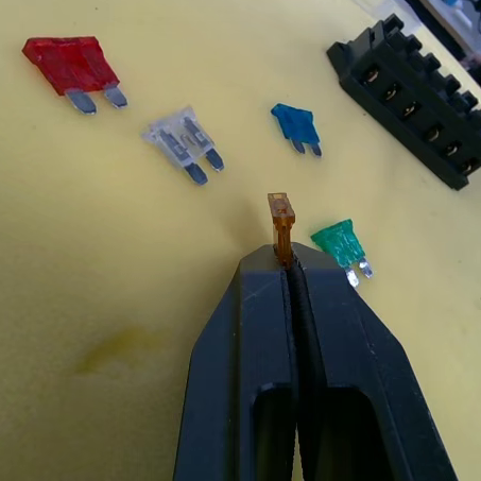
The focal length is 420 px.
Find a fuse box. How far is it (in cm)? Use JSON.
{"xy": [415, 100], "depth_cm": 22.5}
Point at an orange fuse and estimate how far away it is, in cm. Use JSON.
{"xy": [281, 222], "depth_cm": 10.5}
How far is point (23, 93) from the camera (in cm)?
9.8
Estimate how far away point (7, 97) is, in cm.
9.5
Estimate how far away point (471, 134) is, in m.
0.229
